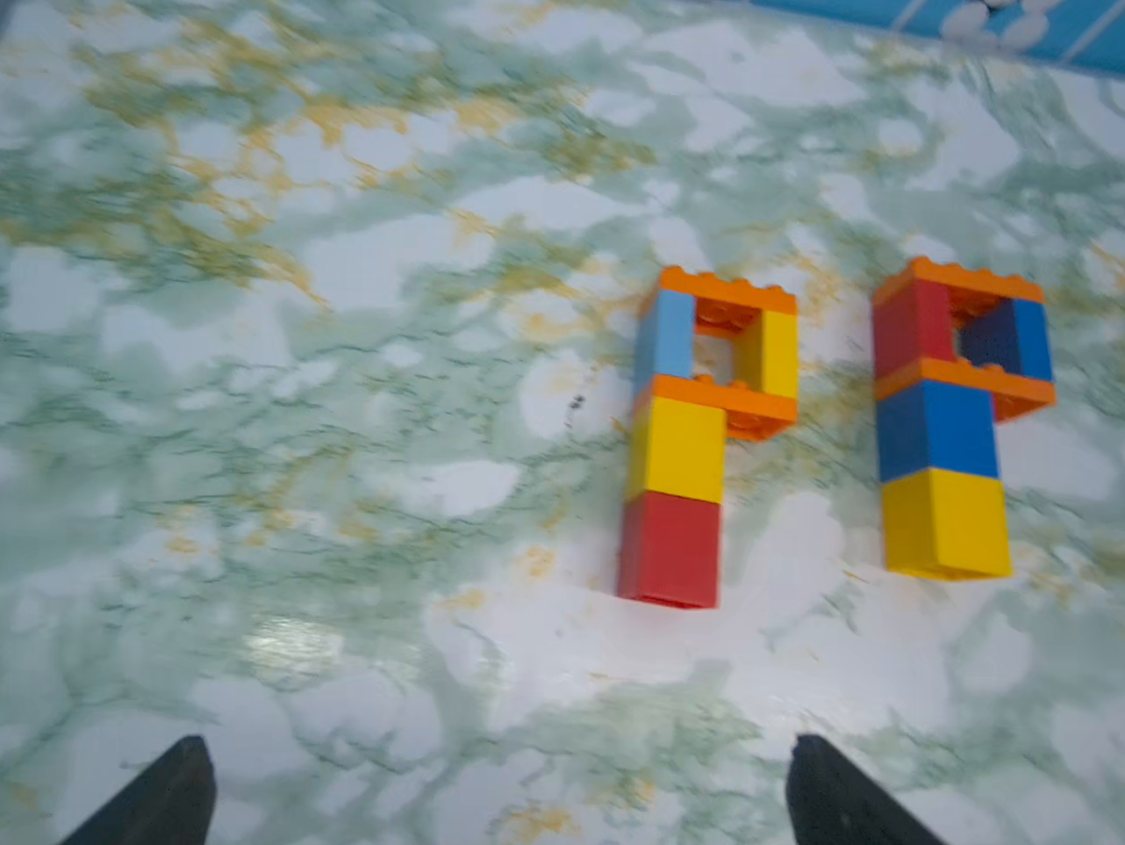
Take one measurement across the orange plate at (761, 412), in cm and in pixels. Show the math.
Real size ≈ 6.6 cm
Edges: (645, 389), (790, 425)
Size in pixels = √((790 − 645)² + (425 − 389)²) = 149 px
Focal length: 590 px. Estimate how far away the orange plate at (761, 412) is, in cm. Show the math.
Distance = focal length × real size ÷ size in pixels = 590 × 6.6 ÷ 149 = 26.1 cm
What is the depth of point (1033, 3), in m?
0.38
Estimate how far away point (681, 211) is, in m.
0.31
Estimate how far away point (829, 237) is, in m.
0.32
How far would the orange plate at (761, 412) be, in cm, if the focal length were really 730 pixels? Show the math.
Distance = focal length × real size ÷ size in pixels = 730 × 6.6 ÷ 149 = 32.3 cm
